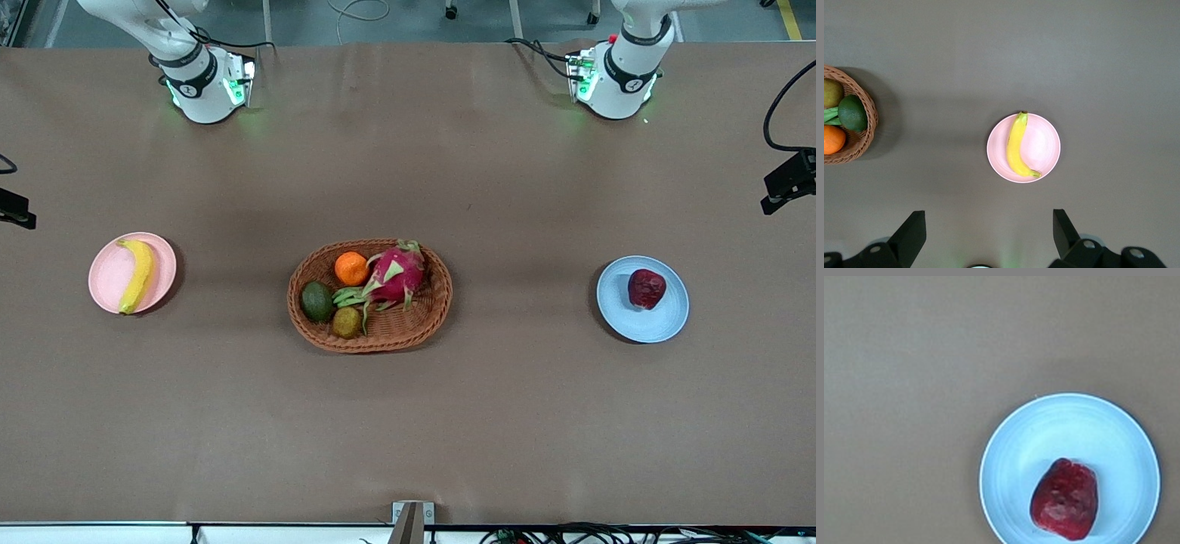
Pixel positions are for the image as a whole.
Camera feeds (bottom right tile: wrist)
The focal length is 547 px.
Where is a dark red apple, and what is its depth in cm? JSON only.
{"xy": [1066, 498], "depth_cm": 54.3}
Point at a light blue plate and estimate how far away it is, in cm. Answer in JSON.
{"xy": [1123, 461], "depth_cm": 61.4}
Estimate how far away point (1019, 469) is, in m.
0.617
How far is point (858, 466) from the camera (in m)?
0.630
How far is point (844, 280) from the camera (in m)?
0.610
